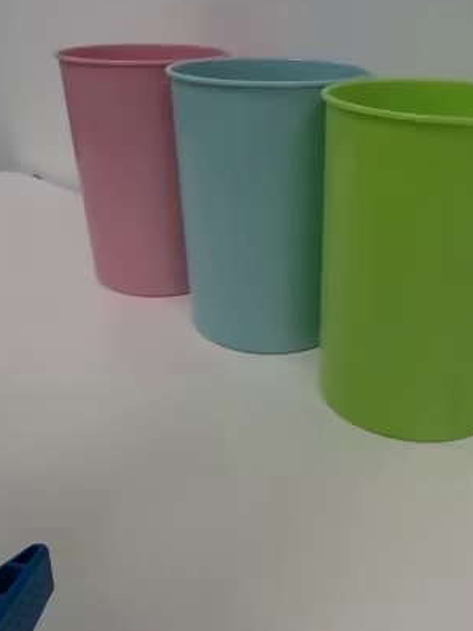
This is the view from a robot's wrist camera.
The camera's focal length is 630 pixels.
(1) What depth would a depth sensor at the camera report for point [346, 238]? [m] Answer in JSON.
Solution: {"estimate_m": 0.410}
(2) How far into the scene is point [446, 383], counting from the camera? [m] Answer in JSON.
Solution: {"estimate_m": 0.413}
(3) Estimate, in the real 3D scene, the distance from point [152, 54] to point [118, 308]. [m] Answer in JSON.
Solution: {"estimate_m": 0.272}
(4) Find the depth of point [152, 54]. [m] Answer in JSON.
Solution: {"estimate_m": 0.692}
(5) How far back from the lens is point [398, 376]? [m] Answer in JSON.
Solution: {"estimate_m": 0.418}
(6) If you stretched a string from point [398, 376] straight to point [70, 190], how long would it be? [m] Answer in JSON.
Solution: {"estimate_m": 0.720}
